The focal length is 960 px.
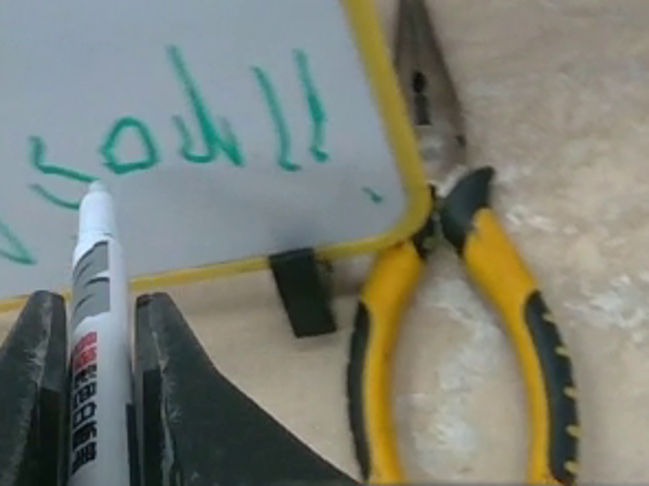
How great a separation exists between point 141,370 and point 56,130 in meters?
0.122

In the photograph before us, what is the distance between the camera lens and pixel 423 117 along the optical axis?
0.967 ft

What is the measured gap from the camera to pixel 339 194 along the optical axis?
0.842 feet

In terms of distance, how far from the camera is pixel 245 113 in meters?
0.231

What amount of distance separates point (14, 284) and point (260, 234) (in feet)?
0.267

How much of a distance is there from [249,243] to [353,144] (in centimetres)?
4.8

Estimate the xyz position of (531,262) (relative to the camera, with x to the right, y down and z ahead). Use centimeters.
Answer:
(5.6, 0.5, 28.6)

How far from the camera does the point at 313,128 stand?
23.7cm

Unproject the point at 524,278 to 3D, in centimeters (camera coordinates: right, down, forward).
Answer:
(5.1, 0.9, 27.0)

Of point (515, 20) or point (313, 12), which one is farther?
point (515, 20)

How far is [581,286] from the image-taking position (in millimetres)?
281

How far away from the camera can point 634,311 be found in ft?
0.907

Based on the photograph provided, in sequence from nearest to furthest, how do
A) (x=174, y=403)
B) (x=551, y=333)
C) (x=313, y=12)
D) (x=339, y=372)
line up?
1. (x=174, y=403)
2. (x=313, y=12)
3. (x=551, y=333)
4. (x=339, y=372)

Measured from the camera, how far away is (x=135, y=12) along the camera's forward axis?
0.205m

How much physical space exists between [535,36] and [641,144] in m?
0.045

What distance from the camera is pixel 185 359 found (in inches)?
4.80

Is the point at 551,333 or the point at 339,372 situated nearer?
the point at 551,333

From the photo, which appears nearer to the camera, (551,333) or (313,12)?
(313,12)

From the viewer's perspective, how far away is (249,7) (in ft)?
0.673

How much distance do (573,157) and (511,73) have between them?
0.032 m

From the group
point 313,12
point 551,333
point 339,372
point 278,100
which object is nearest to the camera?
point 313,12

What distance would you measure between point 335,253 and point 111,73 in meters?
0.088

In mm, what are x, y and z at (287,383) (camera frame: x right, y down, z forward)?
(-12, 42, 291)
